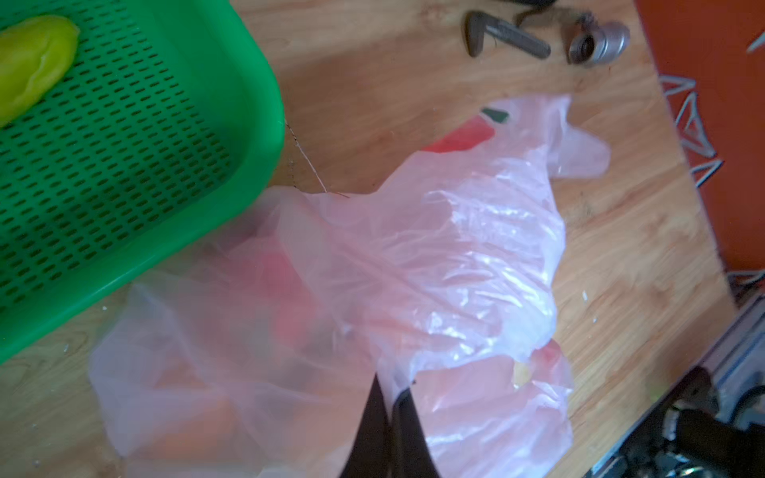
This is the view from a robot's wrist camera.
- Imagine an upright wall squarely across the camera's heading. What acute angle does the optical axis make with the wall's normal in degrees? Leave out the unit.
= 74
